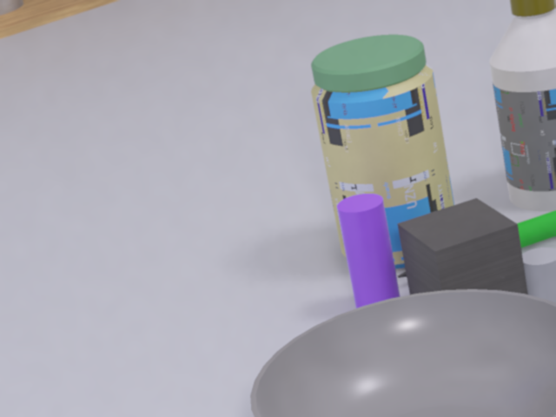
Operator: Depth of the jar at (x=381, y=129) from the viewer?
Robot: 104.1 cm
Operator: Tell me the distance from the viewpoint to the block at (x=462, y=250).
Robot: 97.0 cm
Operator: Is the distance from the camera to the cylinder at (x=540, y=273) smaller than the distance from the camera to the spot at pixel (x=493, y=23)? True or false?
Robot: true
